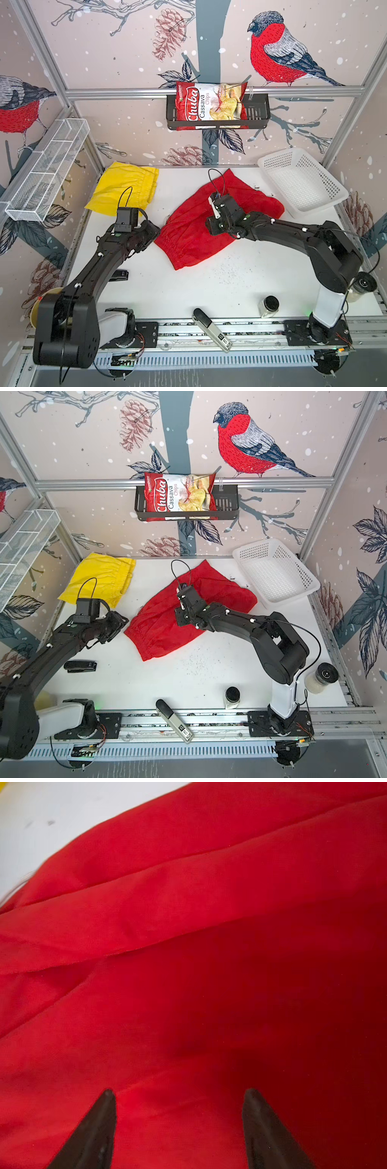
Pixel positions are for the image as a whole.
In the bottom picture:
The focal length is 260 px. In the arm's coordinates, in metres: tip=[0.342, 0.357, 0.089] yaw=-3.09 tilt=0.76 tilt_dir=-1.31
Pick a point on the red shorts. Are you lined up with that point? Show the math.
Red shorts: pixel (251, 968)
Where the gripper would land if lowered straight down: (195, 1078)
Error right in the image ~ 0.035 m
Error up in the image ~ 0.057 m
Image right, in the arm's axes = (cos(yaw), sin(yaw)) = (cos(-3.09), sin(-3.09)) = (-0.999, -0.052)
Image up, in the arm's axes = (-sin(yaw), cos(yaw)) = (0.052, -0.999)
Move = error right * image right + error up * image up = 0.035 * (-0.999, -0.052) + 0.057 * (0.052, -0.999) = (-0.032, -0.059) m
New position = tip + move = (0.342, 0.357) + (-0.032, -0.059) = (0.310, 0.298) m
Length of the move = sqrt((-0.032)**2 + (-0.059)**2) = 0.067 m
Lined up (within 0.02 m)? 0.067 >= 0.02, so no
